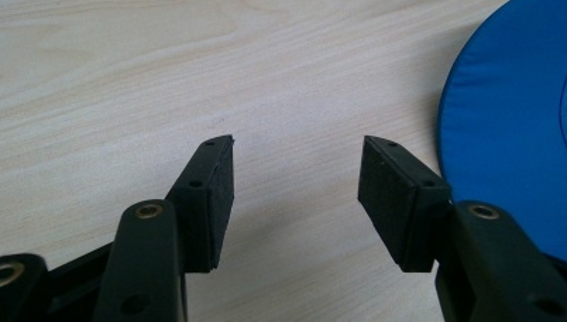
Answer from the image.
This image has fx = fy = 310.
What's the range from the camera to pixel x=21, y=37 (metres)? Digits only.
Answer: 0.150
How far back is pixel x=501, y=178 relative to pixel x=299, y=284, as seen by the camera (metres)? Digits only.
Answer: 0.021
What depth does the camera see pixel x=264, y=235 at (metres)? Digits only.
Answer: 0.131
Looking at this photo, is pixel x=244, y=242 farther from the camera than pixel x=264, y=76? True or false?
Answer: false
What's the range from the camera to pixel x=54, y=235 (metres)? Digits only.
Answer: 0.122
